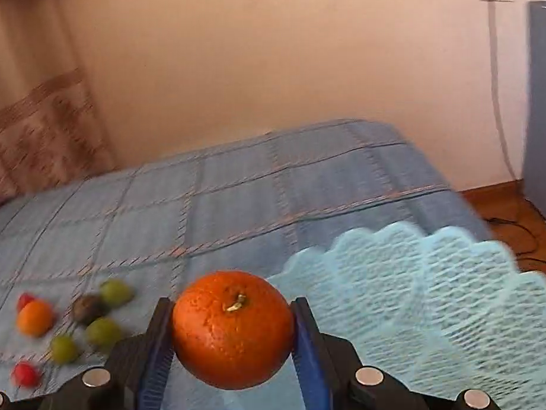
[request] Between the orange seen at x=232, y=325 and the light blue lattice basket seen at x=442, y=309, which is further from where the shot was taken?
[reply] the light blue lattice basket
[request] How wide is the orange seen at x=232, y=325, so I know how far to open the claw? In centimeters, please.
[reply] roughly 3.5 cm
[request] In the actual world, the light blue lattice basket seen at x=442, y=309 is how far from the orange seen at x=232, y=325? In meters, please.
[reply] roughly 0.216 m
